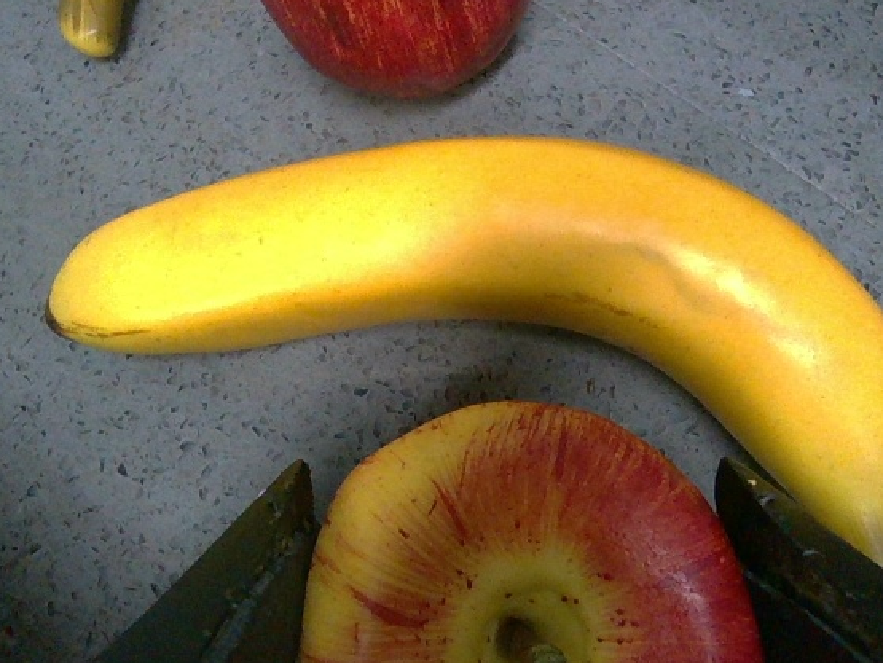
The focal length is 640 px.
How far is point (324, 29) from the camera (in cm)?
14.3
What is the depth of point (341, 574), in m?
0.08
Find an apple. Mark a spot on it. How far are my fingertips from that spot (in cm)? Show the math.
Where the fingertips would meet: at (500, 470), depth ≈ 10.2 cm
Apple: at (533, 568), depth ≈ 7.8 cm
Forward = object depth - fingertip depth = 7.8 - 10.2 = -2.4 cm
Right of the fingertips ≈ 0.2 cm
Down from the fingertips ≈ 0.7 cm
Straight-line distance = √(forward² + right² + down²) = √((-2.4)² + 0.2² + 0.7²) = 2.5 cm
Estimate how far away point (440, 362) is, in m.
0.15
